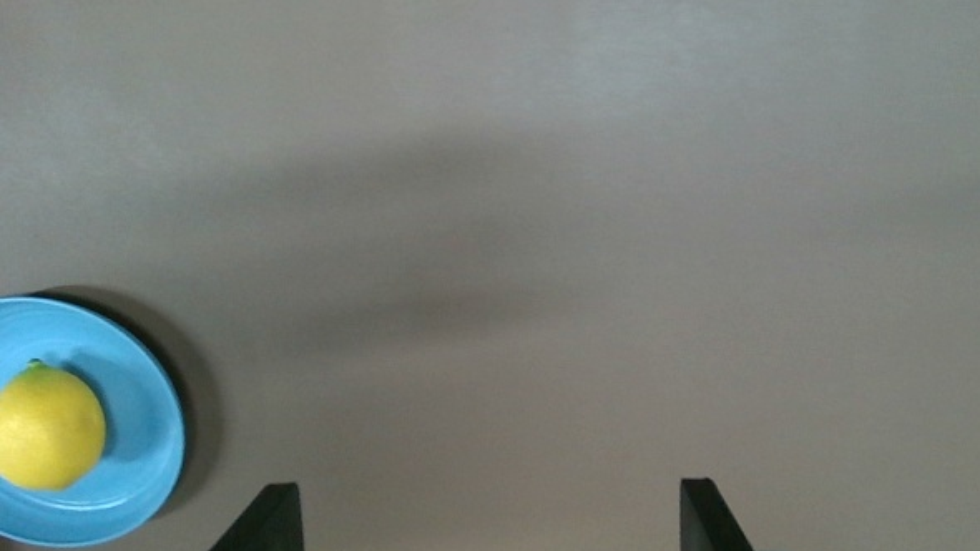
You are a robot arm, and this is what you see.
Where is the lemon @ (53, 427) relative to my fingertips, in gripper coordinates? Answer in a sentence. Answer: It's 321 millimeters to the left, 92 millimeters down and 272 millimeters forward in the gripper's frame.
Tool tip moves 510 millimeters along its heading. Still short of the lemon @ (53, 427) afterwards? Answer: nope
